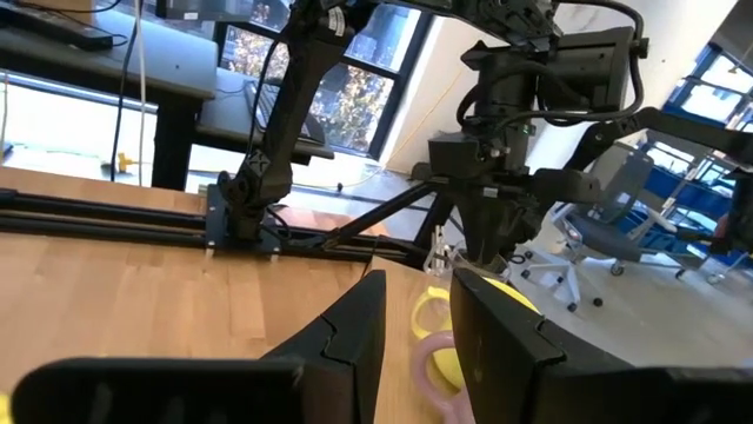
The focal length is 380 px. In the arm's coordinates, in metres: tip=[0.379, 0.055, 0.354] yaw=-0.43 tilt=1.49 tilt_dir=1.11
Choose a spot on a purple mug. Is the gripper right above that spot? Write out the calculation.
Purple mug: pixel (453, 406)
Spot straight below the gripper: below the image
Gap right in the image ~ 0.120 m
Gap up in the image ~ 0.129 m
Image right, in the arm's axes = (cos(yaw), sin(yaw)) = (cos(-0.43), sin(-0.43)) = (0.909, -0.417)
Image up, in the arm's axes = (-sin(yaw), cos(yaw)) = (0.417, 0.909)
Move = gap right * image right + gap up * image up = 0.120 * (0.909, -0.417) + 0.129 * (0.417, 0.909) = (0.163, 0.067) m
Target = tip + move = (0.379, 0.055) + (0.163, 0.067) = (0.542, 0.122) m
Length of the move = sqrt(0.163**2 + 0.067**2) = 0.176 m
Lined up (within 0.02 m)? 0.176 >= 0.02, so no
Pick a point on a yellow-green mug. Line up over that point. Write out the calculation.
Yellow-green mug: pixel (445, 360)
Spot straight below the gripper: below the image
Gap right in the image ~ 0.120 m
Gap up in the image ~ 0.176 m
Image right, in the arm's axes = (cos(yaw), sin(yaw)) = (cos(-0.43), sin(-0.43)) = (0.909, -0.417)
Image up, in the arm's axes = (-sin(yaw), cos(yaw)) = (0.417, 0.909)
Move = gap right * image right + gap up * image up = 0.120 * (0.909, -0.417) + 0.176 * (0.417, 0.909) = (0.182, 0.110) m
Target = tip + move = (0.379, 0.055) + (0.182, 0.110) = (0.561, 0.165) m
Length of the move = sqrt(0.182**2 + 0.110**2) = 0.213 m
Lined up to begin with (within 0.02 m)? 0.213 >= 0.02, so no
